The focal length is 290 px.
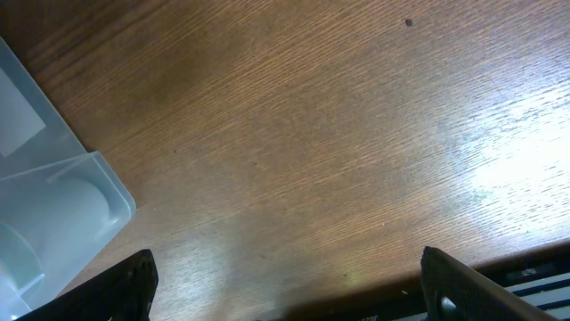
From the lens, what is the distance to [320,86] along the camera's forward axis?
222mm

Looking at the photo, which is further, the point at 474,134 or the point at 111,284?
the point at 474,134

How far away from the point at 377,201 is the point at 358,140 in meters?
0.057

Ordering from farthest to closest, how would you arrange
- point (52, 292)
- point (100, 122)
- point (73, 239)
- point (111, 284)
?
point (100, 122) > point (73, 239) > point (52, 292) > point (111, 284)

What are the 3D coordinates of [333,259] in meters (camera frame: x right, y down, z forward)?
(0.048, 0.095, 0.274)

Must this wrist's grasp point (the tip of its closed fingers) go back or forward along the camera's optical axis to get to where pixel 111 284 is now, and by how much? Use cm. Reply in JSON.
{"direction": "back", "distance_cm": 2.1}

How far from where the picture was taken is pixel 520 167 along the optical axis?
0.717 ft

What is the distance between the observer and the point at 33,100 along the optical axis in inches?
10.40

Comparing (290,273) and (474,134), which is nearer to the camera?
(474,134)

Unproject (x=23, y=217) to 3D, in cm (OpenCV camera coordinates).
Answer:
(-17.9, 4.0, 19.8)

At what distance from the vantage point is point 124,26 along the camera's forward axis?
0.230 metres

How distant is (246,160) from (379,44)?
13.9 cm

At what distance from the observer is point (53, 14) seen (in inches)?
9.30

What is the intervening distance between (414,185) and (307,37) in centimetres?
14.5

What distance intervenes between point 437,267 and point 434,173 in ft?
0.559

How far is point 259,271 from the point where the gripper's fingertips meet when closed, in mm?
214

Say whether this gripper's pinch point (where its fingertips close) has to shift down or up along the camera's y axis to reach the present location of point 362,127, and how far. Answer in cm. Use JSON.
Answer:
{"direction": "up", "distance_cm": 6.0}

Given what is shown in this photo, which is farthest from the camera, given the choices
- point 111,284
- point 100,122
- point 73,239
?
point 100,122

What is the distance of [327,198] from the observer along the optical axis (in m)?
0.253

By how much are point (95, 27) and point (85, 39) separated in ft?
0.051

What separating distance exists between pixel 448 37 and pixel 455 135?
0.071 metres

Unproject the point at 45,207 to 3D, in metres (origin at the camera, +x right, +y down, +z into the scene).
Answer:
(-0.177, 0.036, 0.214)

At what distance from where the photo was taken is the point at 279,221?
0.269 meters

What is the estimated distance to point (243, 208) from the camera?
10.64 inches

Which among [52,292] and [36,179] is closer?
[52,292]

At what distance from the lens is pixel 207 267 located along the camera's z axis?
30.2 cm

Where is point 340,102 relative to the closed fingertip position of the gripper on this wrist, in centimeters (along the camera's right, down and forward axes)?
(4.5, -7.8, 12.9)
